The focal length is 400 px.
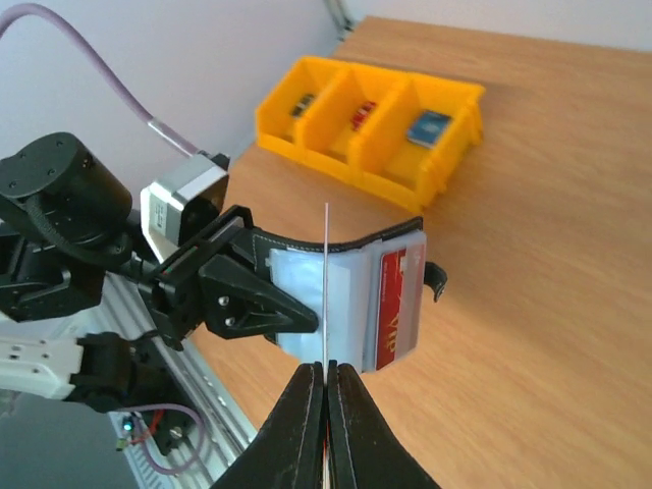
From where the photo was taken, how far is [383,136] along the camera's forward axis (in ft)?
1.92

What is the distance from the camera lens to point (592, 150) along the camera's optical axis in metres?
0.49

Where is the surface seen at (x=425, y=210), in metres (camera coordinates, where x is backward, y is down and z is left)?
(-0.553, -0.043, -0.141)

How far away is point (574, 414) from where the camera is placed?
0.38 meters

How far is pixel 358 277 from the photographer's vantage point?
239mm

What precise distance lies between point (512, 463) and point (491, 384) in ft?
0.24

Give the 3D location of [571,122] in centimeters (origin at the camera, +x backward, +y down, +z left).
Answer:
(-51.9, -15.5, -32.4)

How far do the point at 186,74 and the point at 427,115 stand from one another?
17.40 inches

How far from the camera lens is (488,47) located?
0.65 metres

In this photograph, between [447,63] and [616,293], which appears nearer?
[616,293]

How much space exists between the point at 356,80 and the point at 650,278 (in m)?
0.49

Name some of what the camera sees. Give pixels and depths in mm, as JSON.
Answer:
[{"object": "holder", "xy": [306, 290], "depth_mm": 249}]

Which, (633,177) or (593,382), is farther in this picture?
(633,177)

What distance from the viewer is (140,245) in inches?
11.65

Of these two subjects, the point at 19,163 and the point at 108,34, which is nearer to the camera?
the point at 19,163

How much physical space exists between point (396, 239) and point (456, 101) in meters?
0.38

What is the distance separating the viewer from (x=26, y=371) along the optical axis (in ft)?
1.46

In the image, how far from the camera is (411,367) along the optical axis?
1.515ft
